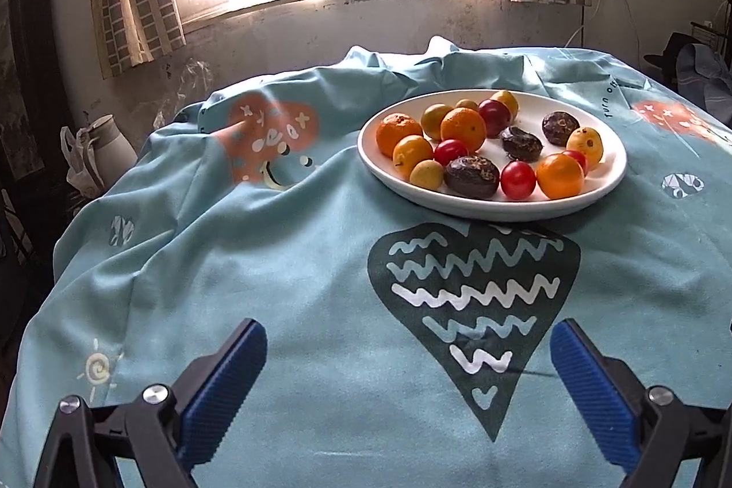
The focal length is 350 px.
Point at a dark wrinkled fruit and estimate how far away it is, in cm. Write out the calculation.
Position in the image: (469, 175)
Edges: (444, 177), (499, 177)
Size in pixels = 499 - 444 = 55 px
True size ≈ 4.2 cm
Depth = focal length × true size / size in pixels = 350 × 4.2 / 55 = 26.7 cm
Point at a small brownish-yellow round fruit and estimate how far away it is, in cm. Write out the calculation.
Position in the image: (412, 149)
Edges: (395, 167), (427, 140)
Size in pixels = √((427 - 395)² + (167 - 140)²) = 42 px
True size ≈ 3.6 cm
Depth = focal length × true size / size in pixels = 350 × 3.6 / 42 = 30.0 cm
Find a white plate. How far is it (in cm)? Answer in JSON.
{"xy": [529, 113], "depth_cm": 39.6}
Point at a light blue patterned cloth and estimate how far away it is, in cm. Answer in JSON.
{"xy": [408, 435], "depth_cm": 14.8}
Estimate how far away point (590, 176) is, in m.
0.286
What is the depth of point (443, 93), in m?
0.414
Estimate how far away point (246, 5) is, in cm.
87.6
